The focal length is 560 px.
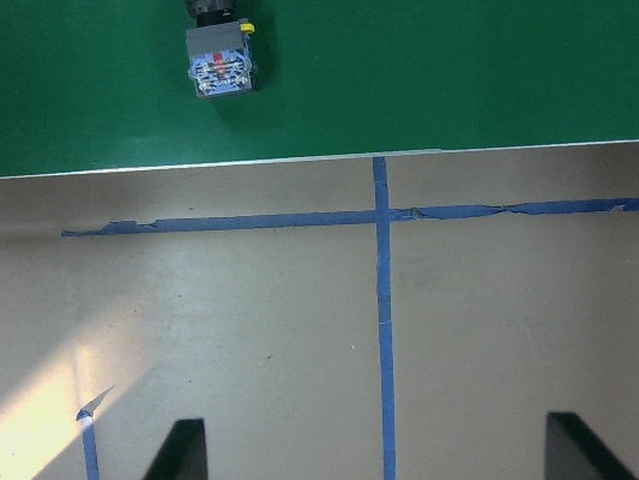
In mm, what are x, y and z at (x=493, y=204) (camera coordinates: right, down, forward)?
(132, -27, 420)

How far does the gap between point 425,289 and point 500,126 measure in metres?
0.147

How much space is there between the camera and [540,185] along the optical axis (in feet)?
1.364

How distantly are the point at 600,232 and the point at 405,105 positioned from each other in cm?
19.5

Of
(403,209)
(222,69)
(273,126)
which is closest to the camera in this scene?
(222,69)

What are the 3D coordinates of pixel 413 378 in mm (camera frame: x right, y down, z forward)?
(75, 110, 446)

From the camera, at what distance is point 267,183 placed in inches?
16.74

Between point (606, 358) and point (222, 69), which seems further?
point (606, 358)

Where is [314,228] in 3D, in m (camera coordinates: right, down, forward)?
(-0.004, -0.009, 0.430)

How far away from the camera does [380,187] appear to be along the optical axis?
42.2cm

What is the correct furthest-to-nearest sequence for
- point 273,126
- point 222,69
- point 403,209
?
1. point 403,209
2. point 273,126
3. point 222,69

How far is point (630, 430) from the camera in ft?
1.462

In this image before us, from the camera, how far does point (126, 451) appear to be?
1.536 ft

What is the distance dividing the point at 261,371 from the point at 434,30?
285mm

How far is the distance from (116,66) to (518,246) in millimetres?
310

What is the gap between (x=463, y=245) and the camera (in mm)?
426

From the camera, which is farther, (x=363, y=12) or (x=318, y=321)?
(x=318, y=321)

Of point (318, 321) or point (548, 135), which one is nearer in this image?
point (548, 135)

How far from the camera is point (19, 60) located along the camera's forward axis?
1.139ft

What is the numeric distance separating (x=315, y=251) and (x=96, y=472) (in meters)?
0.263

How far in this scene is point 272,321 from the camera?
17.46 inches

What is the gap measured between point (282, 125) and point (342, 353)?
19.4 centimetres

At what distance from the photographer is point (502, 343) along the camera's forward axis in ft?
1.438
